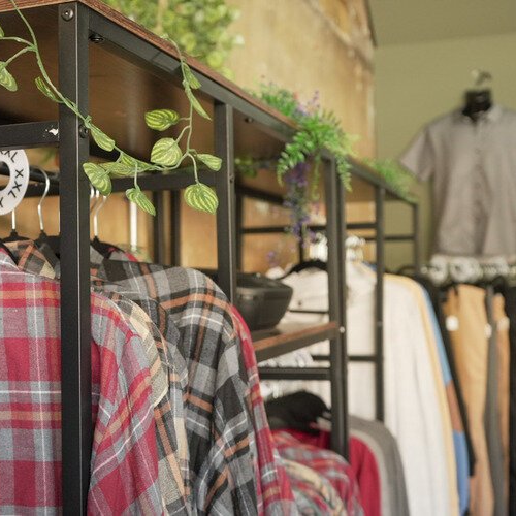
3D dist the red plaid flannel shirt located at <265, 445> to the shirt sleeve located at <419, 156> (cm): 276
the red plaid flannel shirt located at <265, 445> observed depth (cm): 167
required jaw opening for the metal vertical post located at <336, 307> (cm): 3
